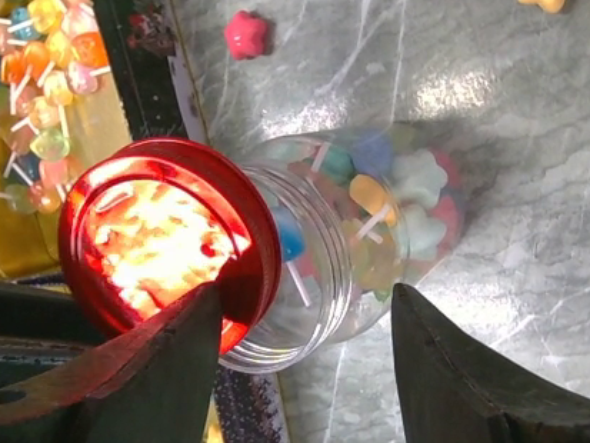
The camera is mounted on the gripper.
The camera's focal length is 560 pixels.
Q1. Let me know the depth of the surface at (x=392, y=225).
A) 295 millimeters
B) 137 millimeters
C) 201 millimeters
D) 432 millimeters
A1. C

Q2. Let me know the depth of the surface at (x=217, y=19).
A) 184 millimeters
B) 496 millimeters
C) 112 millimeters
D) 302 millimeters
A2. D

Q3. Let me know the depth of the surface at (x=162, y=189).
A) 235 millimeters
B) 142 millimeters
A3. B

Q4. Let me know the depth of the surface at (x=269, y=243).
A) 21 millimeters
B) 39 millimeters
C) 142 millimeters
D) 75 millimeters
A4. C

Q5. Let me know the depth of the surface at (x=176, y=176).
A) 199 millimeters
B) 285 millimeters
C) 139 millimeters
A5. C

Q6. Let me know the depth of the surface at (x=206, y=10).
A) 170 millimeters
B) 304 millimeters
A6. B

